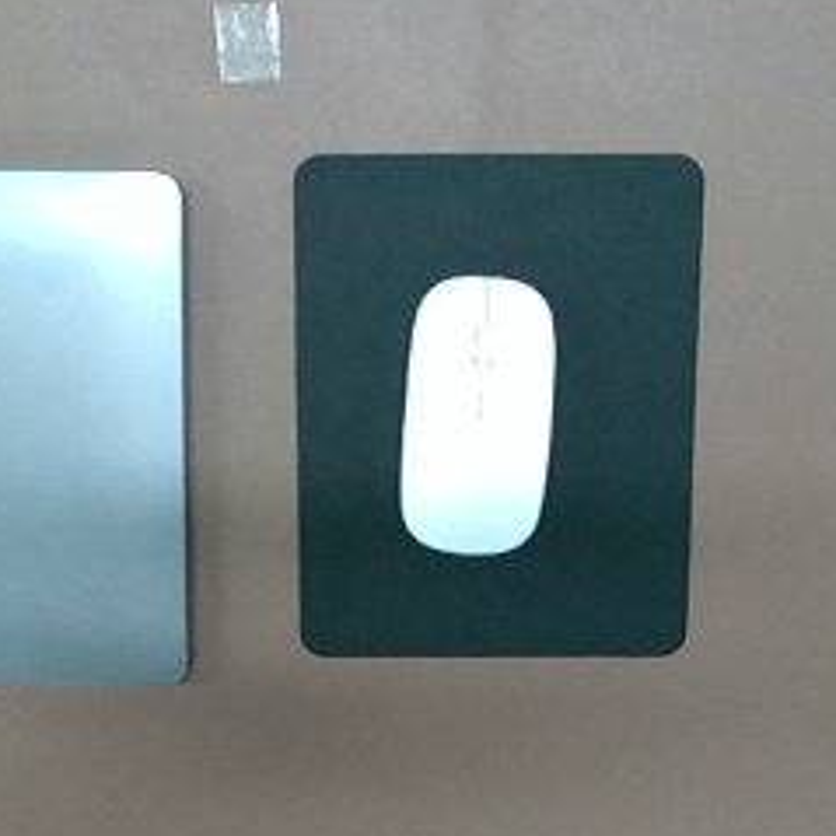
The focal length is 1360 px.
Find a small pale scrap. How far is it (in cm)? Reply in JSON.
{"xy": [250, 50], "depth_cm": 53.0}
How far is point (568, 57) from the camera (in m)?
0.529
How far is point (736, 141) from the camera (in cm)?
53.5
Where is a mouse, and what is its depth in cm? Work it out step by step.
Position in the image: (484, 337)
Opposite edges: (468, 555), (487, 276)
Size in the image = √((487 − 468)² + (555 − 276)²) = 280 px
Actual size ≈ 11.5 cm
Depth = focal length × actual size / size in the image = 1360 × 11.5 / 280 = 55.9 cm
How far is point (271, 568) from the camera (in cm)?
57.0
